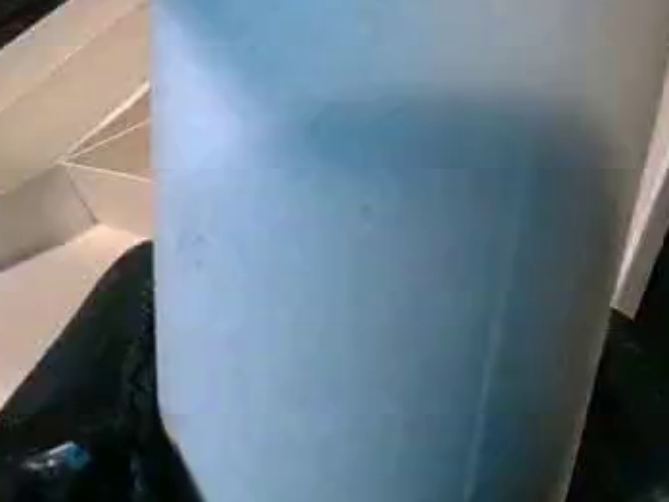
**Question:** Estimate how far the spot at (462, 43) lies from the spot at (485, 104) in the physical scene. Report lengths in centimeters. Format: JSON
**Answer:** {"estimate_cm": 0.5}

**Question:** Depth to the spot at (451, 133), please. Report lengths in centimeters. Format: JSON
**Answer:** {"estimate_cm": 5.7}

**Question:** In this picture, how far from the camera is the spot at (524, 46) in centimeters? Format: JSON
**Answer:** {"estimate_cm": 5.6}

**Question:** How far does the camera sit from the spot at (462, 43) in centimeters? Format: JSON
**Answer:** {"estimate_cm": 5.5}

**Question:** distance camera the spot at (474, 54)
Report lengths in centimeters. Format: JSON
**Answer:** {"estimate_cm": 5.5}

**Question:** Depth estimate for the spot at (449, 96), please. Report lengths in centimeters. Format: JSON
**Answer:** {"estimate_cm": 5.6}

